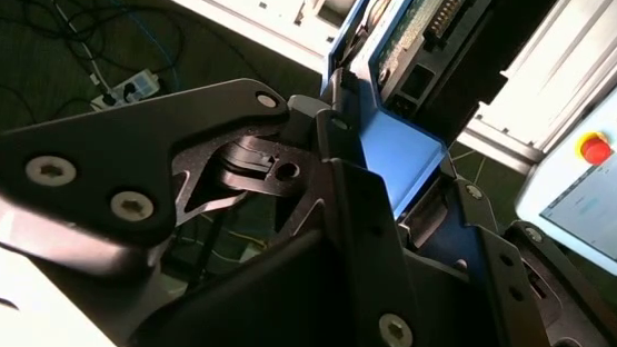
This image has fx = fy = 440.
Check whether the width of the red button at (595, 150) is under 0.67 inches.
Nope

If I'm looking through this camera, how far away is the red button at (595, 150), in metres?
0.486

